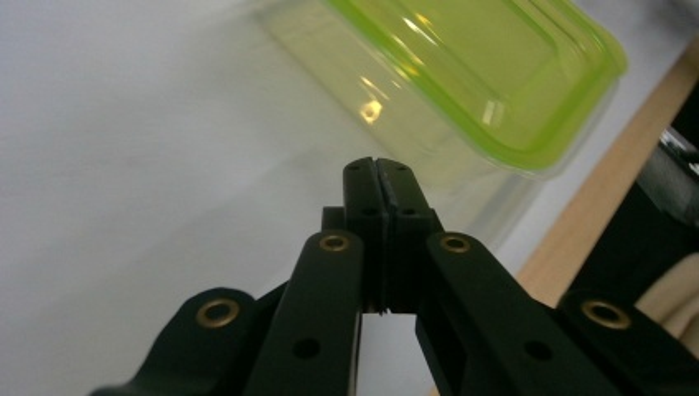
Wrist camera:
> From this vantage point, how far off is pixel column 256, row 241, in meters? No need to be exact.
0.13 metres.
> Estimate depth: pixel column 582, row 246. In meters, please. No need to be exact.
0.19 metres.
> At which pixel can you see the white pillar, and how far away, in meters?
Not in frame.
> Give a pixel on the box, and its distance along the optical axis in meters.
column 495, row 66, 0.22 metres
